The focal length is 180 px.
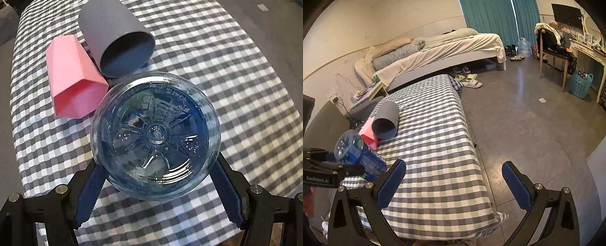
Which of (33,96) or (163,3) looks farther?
(163,3)

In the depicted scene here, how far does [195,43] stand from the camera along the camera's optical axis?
0.223 metres

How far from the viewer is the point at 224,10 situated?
0.778 ft

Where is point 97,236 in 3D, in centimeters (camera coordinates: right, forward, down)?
(-6.4, 16.9, 13.4)

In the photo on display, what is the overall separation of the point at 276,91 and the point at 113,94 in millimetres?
218

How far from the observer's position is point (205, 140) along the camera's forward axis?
0.091 metres

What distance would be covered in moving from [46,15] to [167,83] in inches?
13.81

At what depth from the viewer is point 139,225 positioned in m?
0.170

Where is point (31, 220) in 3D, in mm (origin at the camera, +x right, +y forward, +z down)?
(-58, 61, 48)

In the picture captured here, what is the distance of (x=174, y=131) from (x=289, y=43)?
120.6cm

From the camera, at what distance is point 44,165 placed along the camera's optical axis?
0.636 ft

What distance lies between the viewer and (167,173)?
0.093 meters

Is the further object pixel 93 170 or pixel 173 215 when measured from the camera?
pixel 173 215

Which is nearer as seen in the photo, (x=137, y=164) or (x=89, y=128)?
(x=137, y=164)

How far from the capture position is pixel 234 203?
71mm

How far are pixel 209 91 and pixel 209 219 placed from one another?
151 mm

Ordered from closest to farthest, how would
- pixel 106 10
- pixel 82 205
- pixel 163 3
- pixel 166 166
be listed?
pixel 82 205 → pixel 166 166 → pixel 106 10 → pixel 163 3

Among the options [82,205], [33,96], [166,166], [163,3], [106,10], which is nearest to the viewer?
[82,205]

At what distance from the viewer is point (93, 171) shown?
0.090 metres

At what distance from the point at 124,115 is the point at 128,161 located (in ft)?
0.080

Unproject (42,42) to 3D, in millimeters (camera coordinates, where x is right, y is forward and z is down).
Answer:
(-199, 248, -139)

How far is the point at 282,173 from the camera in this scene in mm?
169
